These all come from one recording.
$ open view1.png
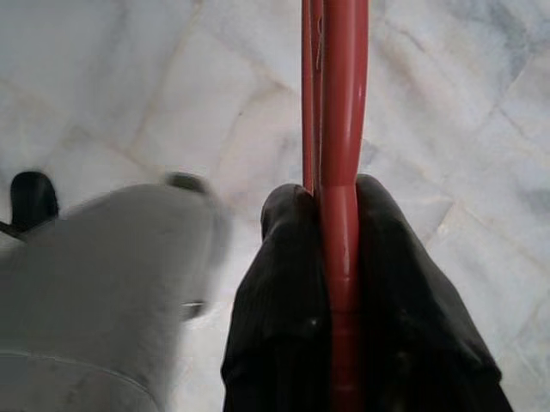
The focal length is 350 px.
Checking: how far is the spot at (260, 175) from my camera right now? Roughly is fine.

620 millimeters

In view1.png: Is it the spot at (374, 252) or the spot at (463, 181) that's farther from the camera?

the spot at (463, 181)

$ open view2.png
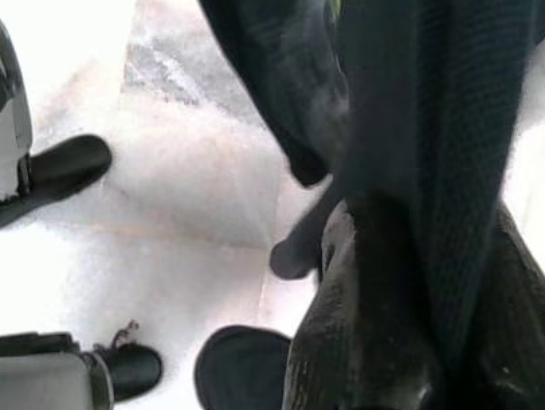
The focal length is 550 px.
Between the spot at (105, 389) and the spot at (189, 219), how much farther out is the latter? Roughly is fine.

337 millimeters

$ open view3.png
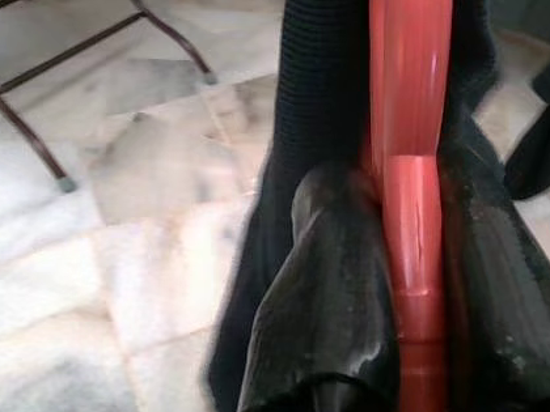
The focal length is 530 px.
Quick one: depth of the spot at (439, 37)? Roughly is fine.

66 millimeters

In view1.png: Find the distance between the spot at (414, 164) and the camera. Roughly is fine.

658 millimeters

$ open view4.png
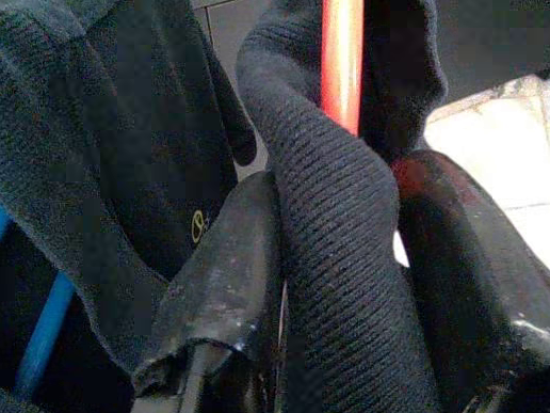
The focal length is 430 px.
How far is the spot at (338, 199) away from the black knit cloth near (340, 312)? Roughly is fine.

17 millimeters

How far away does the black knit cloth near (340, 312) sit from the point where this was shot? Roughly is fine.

62 millimeters

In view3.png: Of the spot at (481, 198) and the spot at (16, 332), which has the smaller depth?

the spot at (481, 198)

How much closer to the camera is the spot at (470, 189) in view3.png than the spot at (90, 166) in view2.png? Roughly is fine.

672 millimeters

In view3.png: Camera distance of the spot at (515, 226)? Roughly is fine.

64 millimeters

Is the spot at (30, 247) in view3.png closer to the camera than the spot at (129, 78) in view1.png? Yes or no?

no

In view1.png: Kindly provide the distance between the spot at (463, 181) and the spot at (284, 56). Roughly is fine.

423 millimeters

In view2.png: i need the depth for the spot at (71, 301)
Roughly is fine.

718 millimeters

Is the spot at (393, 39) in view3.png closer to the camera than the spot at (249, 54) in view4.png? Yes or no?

yes

